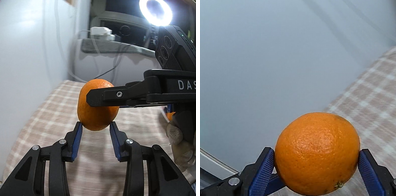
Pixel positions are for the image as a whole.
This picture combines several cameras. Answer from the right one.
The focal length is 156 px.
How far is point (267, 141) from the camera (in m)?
0.31
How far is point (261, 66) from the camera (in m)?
0.25
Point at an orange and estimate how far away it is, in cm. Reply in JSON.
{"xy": [317, 166], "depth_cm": 9.2}
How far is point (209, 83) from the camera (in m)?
0.22
